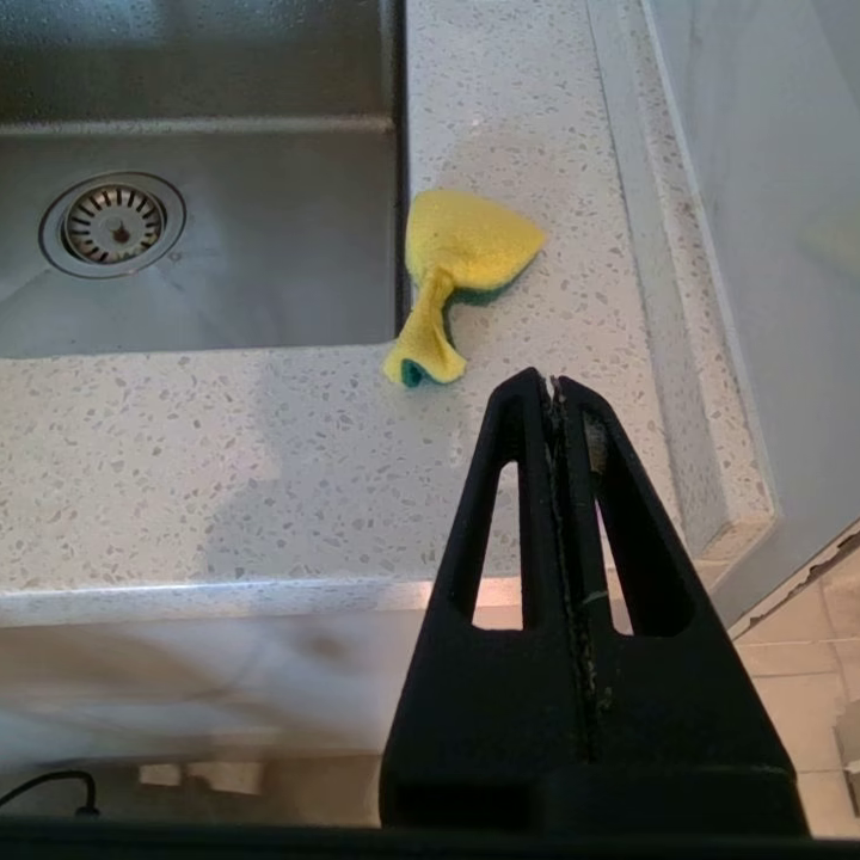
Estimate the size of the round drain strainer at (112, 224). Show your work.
Actual size ≈ 11.4 cm
Edges: (41, 237), (184, 213)
Size in pixels = √((184 - 41)² + (237 - 213)²) = 145 px
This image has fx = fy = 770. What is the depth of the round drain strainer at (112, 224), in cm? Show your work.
Distance = focal length · actual size / size in pixels = 770 · 11.4 / 145 = 60.5 cm
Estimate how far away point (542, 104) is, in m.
0.363
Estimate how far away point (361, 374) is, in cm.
28.3
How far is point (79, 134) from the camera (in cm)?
65.3
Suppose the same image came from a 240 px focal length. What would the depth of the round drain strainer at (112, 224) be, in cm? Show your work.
Distance = focal length · actual size / size in pixels = 240 · 11.4 / 145 = 18.9 cm
